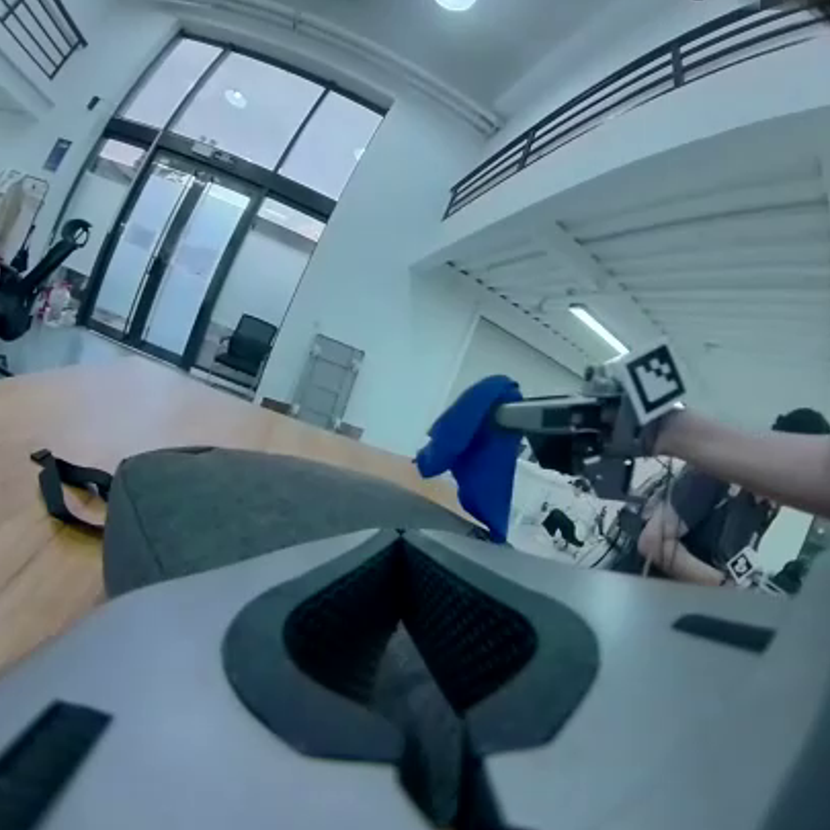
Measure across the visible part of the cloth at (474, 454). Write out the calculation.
True size ≈ 10.0 cm
Endpoints: (425, 446), (516, 461)
Apparent size = √((516 − 425)² + (461 − 446)²) = 92 px
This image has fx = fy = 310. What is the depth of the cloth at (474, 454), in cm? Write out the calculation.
Distance from the camera = focal length × true size ÷ apparent size = 310 × 10.0 ÷ 92 = 33.7 cm
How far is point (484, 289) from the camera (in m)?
4.339
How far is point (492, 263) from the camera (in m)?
3.530
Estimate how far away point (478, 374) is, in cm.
450.3
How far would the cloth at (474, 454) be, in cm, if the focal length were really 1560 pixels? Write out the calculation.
Distance from the camera = focal length × true size ÷ apparent size = 1560 × 10.0 ÷ 92 = 169.6 cm
